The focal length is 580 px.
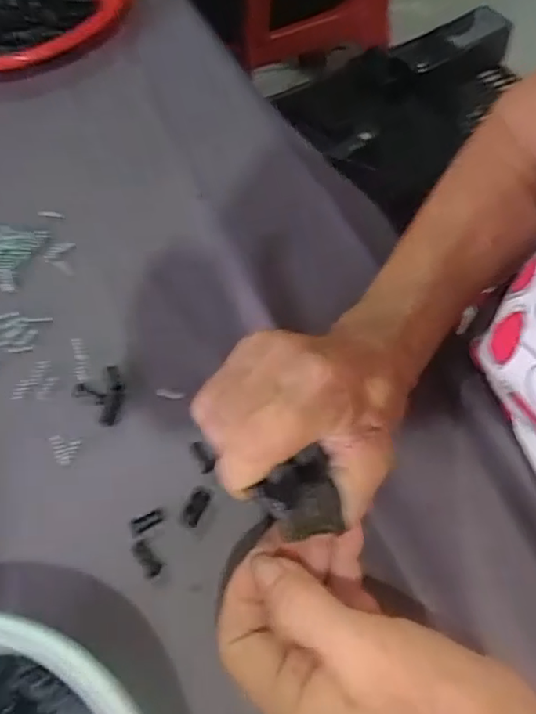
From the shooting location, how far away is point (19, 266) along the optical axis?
0.36 m

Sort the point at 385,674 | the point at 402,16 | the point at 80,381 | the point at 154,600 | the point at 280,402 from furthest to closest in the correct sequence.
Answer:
the point at 402,16
the point at 80,381
the point at 154,600
the point at 280,402
the point at 385,674

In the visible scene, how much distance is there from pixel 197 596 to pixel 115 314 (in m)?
0.16

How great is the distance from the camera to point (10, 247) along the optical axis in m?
0.36

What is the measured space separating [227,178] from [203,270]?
140 mm

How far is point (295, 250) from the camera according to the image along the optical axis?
0.39 m

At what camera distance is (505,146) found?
0.33 metres

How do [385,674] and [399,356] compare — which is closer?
[385,674]

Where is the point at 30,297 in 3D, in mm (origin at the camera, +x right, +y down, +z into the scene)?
(-149, -38, 351)

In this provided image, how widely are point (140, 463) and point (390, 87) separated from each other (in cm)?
54.6

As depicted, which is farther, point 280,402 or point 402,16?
point 402,16

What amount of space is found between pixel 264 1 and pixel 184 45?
299 millimetres

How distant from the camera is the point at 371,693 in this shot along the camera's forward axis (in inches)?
8.11

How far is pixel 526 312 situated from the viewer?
27.1 centimetres

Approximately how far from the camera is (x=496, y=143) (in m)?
0.34

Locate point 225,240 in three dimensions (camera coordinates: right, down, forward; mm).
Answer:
(-29, -78, 380)

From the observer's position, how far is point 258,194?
0.41 m

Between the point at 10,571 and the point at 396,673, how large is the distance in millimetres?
181

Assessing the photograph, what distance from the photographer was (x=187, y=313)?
355 millimetres

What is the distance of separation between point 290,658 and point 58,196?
0.38 meters

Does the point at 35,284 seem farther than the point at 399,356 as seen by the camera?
Yes

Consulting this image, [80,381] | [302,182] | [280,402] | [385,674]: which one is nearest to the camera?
[385,674]

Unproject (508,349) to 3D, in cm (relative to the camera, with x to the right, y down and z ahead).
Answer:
(10.6, -0.4, 27.0)
